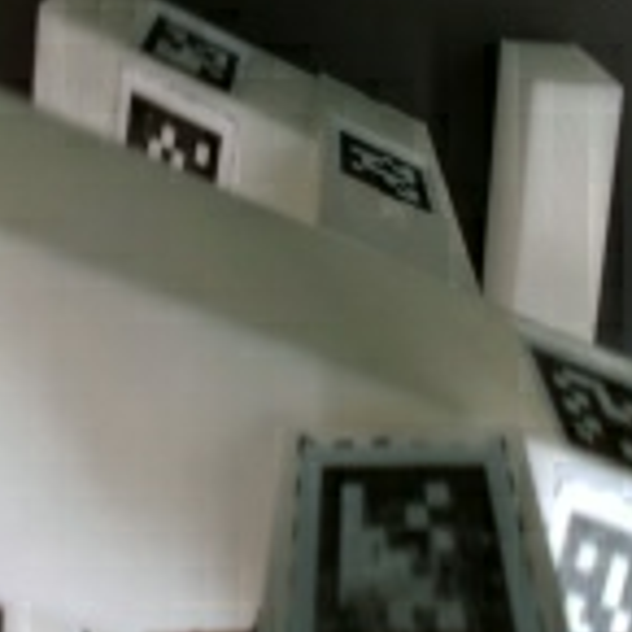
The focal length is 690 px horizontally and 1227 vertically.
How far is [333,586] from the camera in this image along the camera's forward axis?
0.219 feet

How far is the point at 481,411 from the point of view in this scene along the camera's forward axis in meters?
0.097

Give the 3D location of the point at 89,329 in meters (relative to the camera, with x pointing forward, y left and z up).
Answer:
(0.091, 0.029, -0.001)

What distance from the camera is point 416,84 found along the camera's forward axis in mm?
182

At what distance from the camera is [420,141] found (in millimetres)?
175

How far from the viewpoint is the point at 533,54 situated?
0.553 feet

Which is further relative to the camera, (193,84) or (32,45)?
(32,45)

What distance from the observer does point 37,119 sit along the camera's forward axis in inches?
4.40

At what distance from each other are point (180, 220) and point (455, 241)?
6.1 centimetres

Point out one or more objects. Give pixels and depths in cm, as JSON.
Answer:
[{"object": "cube", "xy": [411, 555], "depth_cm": 6.9}, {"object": "upright post", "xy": [555, 176], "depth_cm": 15.6}, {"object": "broad white slab", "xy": [119, 272], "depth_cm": 9.2}]

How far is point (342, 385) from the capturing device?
92 mm

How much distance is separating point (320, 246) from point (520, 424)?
0.119 feet

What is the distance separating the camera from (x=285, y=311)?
0.097 m

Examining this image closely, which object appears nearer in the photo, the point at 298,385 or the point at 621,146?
the point at 298,385

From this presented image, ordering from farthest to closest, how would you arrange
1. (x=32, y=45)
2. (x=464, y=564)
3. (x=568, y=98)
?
1. (x=32, y=45)
2. (x=568, y=98)
3. (x=464, y=564)

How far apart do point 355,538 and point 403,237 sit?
6.8cm

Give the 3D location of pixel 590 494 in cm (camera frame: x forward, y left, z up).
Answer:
(9.7, -3.9, -1.4)

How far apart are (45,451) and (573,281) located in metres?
0.119
